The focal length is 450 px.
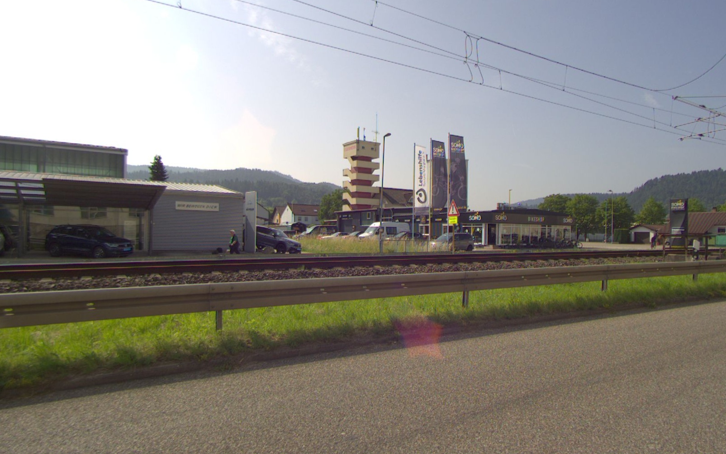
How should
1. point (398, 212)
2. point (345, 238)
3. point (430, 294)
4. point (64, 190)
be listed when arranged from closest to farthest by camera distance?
point (430, 294)
point (64, 190)
point (345, 238)
point (398, 212)

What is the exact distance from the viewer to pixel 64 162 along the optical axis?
35604 millimetres

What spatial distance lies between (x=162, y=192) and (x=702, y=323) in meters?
27.4

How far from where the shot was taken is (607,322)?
7.11 metres

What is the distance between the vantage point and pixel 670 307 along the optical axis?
8.64m

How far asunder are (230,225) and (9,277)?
879 inches

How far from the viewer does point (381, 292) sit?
634cm

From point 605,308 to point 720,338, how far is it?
6.72ft

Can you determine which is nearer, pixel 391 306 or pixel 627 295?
pixel 391 306

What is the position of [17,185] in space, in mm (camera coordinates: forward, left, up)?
(20987, 16636, 1895)

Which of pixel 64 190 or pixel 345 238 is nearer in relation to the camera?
pixel 64 190

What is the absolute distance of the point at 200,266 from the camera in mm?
9957

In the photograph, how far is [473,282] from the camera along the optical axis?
729 centimetres

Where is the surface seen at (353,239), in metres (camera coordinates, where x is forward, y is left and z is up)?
(45.43, 0.95, -1.20)

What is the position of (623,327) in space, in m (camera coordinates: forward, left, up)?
(6.77, -3.90, -1.44)

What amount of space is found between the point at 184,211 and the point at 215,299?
25.4 meters

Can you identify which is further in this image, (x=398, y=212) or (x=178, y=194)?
(x=398, y=212)

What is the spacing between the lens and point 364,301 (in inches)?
284

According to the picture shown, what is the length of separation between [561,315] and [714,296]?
5.17 m

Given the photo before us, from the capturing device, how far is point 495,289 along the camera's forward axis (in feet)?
29.6

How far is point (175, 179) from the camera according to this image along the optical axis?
1329 inches

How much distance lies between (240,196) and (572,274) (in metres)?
25.2

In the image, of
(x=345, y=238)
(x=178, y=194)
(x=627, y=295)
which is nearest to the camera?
(x=627, y=295)
